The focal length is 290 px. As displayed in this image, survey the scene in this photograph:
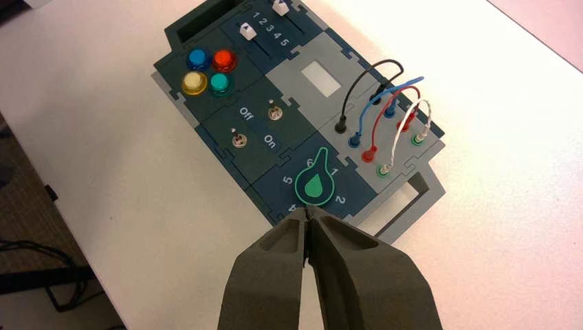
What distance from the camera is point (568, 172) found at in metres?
0.401

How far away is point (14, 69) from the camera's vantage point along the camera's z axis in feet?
1.598

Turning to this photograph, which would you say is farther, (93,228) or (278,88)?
(93,228)

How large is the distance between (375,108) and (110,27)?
471mm

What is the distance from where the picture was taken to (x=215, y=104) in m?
0.357

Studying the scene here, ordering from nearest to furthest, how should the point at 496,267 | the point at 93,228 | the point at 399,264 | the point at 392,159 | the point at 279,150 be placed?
the point at 399,264 < the point at 392,159 < the point at 279,150 < the point at 496,267 < the point at 93,228

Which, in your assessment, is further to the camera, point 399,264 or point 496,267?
point 496,267

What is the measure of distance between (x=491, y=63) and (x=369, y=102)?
0.267 metres

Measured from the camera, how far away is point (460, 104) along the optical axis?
43.5 centimetres

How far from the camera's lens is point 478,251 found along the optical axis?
37.9 centimetres

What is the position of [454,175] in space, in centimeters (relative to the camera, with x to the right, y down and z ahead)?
(23.5, 1.3, 40.7)

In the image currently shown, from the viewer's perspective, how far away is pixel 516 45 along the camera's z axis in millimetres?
457

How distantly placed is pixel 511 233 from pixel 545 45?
12.13 inches

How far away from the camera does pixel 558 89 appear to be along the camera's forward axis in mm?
434

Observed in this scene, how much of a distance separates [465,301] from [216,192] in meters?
0.354

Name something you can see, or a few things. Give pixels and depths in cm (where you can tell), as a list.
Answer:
- green knob [315,186]: 30.3 cm
- looped wires [375,124]

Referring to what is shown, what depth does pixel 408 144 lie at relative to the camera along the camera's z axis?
332mm

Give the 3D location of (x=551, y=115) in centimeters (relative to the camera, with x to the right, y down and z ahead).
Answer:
(38.6, -7.5, 42.4)
